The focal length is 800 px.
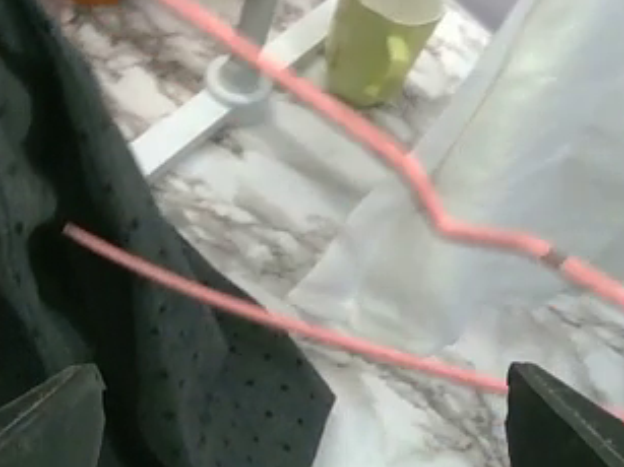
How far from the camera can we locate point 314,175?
26.44 inches

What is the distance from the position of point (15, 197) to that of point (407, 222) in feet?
0.464

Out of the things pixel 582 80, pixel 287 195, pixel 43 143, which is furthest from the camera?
pixel 287 195

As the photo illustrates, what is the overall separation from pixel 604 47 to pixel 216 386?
282 mm

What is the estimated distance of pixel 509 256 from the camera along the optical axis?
28.5 centimetres

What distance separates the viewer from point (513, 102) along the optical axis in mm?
248

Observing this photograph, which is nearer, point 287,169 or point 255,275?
point 255,275

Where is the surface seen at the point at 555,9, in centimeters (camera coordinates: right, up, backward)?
(7.2, 6.6, -23.8)

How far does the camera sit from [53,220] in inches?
12.68

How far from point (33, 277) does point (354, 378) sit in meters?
0.308

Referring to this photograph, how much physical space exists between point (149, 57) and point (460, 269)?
1.615 feet

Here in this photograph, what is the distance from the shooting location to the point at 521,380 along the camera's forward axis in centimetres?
13.3

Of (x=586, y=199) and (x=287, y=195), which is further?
(x=287, y=195)

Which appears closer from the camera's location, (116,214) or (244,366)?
(116,214)

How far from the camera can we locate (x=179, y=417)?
1.261 ft

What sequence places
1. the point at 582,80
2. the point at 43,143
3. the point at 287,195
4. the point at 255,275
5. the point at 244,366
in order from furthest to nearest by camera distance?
the point at 287,195, the point at 255,275, the point at 244,366, the point at 43,143, the point at 582,80

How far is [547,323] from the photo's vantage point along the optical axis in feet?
2.122

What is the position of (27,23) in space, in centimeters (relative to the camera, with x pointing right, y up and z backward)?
(-10.1, 7.4, -28.8)

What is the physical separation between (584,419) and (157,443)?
31.0 centimetres

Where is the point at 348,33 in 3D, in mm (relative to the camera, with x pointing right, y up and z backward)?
(31, 164, -665)

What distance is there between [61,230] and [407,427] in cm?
32.4

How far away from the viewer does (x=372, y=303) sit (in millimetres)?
288

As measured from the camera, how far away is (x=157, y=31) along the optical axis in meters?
0.717
